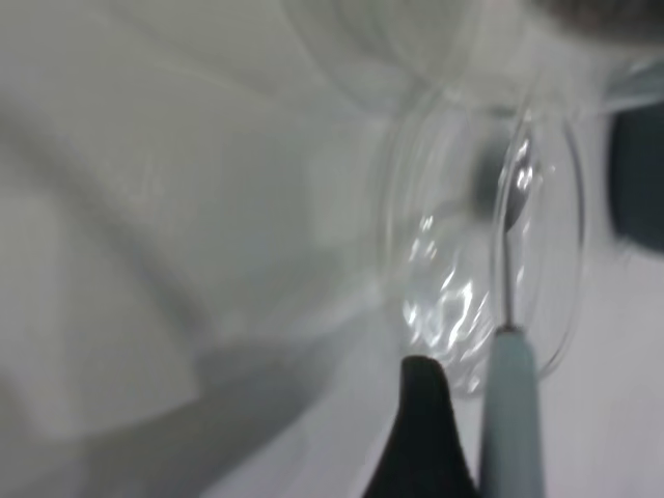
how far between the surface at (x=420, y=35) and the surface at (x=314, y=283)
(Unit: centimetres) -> 7.3
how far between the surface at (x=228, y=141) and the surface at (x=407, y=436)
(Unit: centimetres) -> 6.0
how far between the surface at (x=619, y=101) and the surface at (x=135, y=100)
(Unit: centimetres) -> 27.7
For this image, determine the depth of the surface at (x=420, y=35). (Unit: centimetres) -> 16.5
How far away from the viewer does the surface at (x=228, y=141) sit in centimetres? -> 11.5
